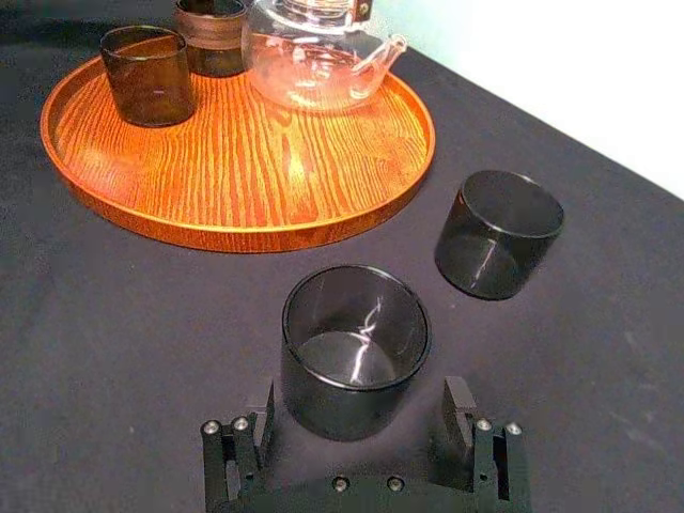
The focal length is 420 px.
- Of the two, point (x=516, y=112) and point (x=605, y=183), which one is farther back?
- point (x=516, y=112)
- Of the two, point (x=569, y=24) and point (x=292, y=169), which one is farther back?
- point (x=569, y=24)
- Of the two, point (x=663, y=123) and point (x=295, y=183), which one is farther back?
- point (x=663, y=123)
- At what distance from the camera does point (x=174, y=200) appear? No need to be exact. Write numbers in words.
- two hundred ninety-seven millimetres
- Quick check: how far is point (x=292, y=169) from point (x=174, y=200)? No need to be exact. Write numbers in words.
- ninety-five millimetres
